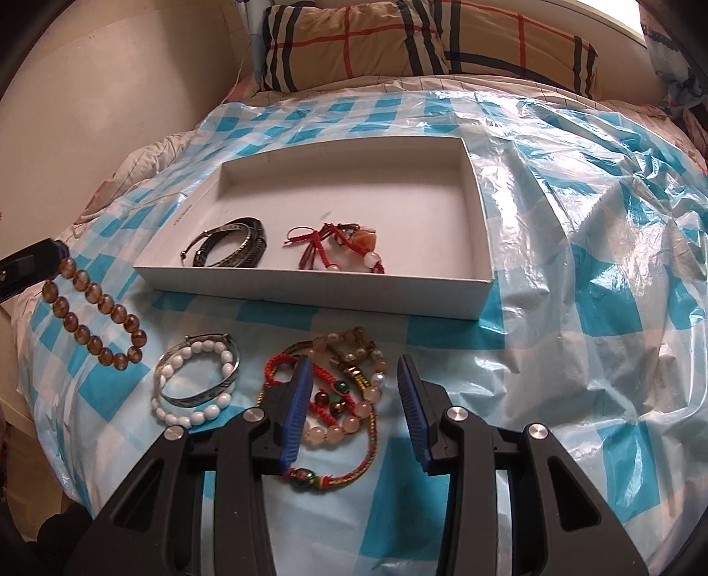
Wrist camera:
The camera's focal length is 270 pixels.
Between the surface at column 158, row 274 and the surface at column 194, row 362, the one closer to the camera is the surface at column 194, row 362.
The surface at column 358, row 403 appears at a camera distance of 119 mm.
The real-world distance between the surface at column 553, row 320 and the surface at column 158, row 274 is approximately 285 mm.
Of the surface at column 481, row 435 and the surface at column 169, row 209, the one nearer the lens is the surface at column 481, row 435.
The surface at column 351, row 282 has a depth from the camera of 143 mm.
